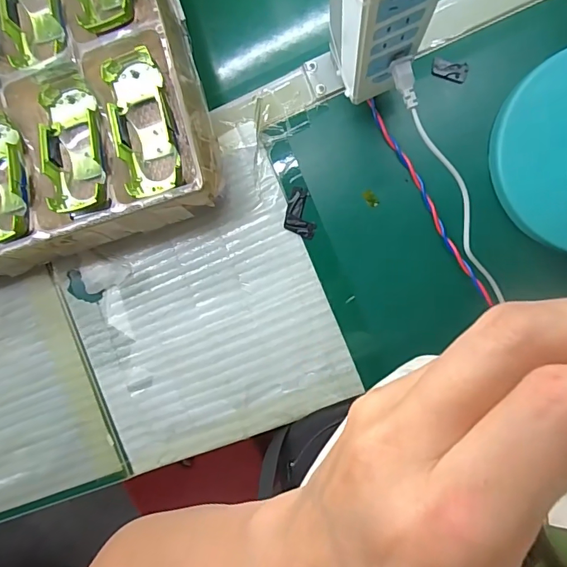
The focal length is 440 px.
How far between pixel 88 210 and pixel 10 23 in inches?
7.88

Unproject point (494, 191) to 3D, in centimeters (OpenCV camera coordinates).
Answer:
(20.4, -9.0, 43.1)

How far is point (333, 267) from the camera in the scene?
461mm

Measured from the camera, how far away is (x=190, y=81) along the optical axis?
38.9 cm

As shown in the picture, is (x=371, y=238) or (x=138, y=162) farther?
(x=371, y=238)

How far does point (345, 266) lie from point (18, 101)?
1.231ft

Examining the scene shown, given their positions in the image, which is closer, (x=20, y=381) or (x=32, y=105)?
(x=32, y=105)

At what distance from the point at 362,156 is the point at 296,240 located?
10.9 cm

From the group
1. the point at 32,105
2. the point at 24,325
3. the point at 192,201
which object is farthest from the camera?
the point at 24,325

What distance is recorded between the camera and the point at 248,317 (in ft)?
1.556

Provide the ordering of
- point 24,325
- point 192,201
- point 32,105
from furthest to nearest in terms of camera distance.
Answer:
point 24,325
point 32,105
point 192,201

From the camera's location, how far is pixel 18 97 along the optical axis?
427 mm

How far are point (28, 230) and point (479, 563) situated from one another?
1.415 ft

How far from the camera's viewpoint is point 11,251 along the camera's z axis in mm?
403

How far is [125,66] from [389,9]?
26.2cm

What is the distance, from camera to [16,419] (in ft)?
1.727

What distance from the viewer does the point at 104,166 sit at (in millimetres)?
398

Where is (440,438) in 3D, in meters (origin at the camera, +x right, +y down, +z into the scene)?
(0.034, 0.033, 0.099)

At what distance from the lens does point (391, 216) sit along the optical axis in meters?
0.450

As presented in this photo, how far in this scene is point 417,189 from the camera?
1.443ft

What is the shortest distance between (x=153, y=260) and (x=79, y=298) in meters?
0.101

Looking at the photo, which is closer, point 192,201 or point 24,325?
point 192,201

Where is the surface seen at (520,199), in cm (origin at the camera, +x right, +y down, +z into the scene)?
(22.4, -8.0, 42.0)
